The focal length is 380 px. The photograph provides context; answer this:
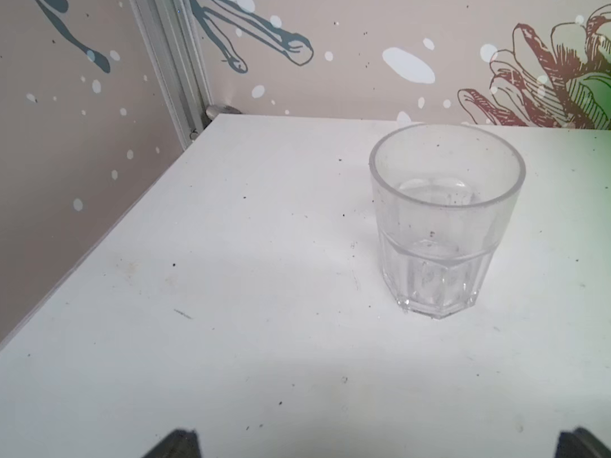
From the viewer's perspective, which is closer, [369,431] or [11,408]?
[369,431]

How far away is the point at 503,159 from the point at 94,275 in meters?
0.285

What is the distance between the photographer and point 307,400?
0.205 metres

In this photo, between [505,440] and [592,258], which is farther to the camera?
[592,258]

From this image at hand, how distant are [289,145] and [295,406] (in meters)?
0.269

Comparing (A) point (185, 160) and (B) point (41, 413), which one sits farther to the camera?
(A) point (185, 160)

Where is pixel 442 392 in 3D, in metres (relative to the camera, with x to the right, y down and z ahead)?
(0.074, 0.082, 0.194)

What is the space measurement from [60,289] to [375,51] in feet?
1.190

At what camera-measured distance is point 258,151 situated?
0.408 metres

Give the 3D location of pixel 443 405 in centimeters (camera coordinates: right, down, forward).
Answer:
(7.3, 8.7, 18.8)

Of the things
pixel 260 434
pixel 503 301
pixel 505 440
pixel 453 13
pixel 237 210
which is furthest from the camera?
pixel 453 13

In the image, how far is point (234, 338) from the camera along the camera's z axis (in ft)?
0.796

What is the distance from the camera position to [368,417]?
0.630ft

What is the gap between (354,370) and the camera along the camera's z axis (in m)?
0.212

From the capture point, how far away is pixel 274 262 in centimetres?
28.5

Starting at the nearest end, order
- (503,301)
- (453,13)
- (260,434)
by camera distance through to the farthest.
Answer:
(260,434)
(503,301)
(453,13)

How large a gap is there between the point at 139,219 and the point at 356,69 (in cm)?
27.8

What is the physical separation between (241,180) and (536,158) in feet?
0.937

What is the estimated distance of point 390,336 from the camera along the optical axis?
22.4 centimetres

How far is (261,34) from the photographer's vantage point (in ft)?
1.504

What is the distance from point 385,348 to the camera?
218 millimetres

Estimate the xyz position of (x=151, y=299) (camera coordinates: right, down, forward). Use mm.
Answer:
(-98, 44, 276)

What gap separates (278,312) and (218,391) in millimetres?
54
